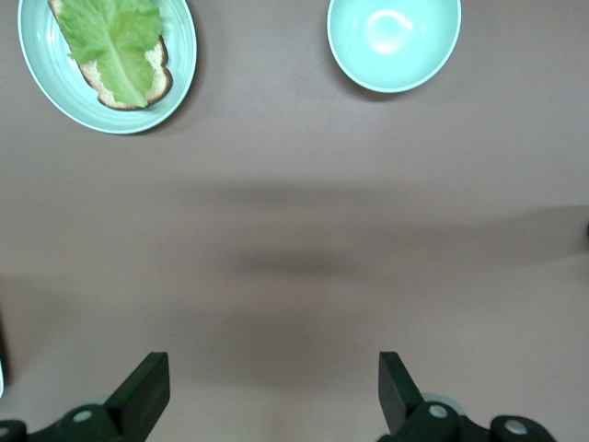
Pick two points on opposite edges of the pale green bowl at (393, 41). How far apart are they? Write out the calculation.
Actual size ~ 12.8 cm
Opposite edges: (329, 46), (455, 46)
Size in the image = 455 - 329 = 126 px
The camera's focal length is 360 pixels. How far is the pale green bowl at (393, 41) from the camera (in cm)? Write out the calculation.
Depth = focal length * actual size / size in the image = 360 * 12.8 / 126 = 36.6 cm
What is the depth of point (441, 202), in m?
0.463
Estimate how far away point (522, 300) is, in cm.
49.8
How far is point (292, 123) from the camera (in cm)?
44.3
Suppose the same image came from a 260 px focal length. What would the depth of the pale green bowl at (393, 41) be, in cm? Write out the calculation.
Depth = focal length * actual size / size in the image = 260 * 12.8 / 126 = 26.4 cm
